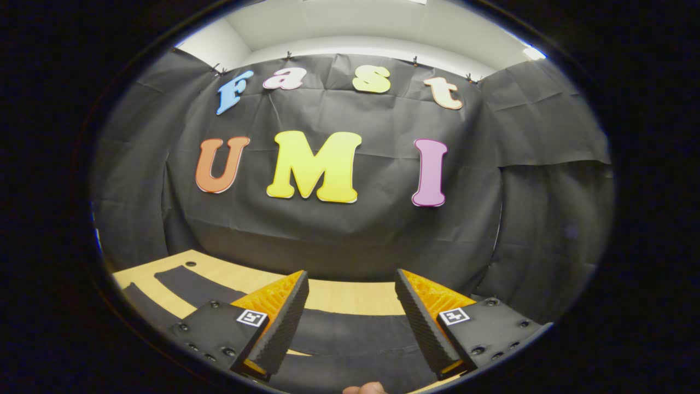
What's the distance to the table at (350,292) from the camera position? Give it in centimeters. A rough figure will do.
roughly 54 centimeters
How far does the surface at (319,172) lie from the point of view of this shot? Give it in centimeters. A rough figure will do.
roughly 66 centimeters
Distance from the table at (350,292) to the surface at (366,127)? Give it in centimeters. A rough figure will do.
roughly 73 centimeters
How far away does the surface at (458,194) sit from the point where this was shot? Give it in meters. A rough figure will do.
roughly 0.68 meters
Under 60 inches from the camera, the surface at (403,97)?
yes
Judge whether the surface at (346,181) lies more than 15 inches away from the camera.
yes
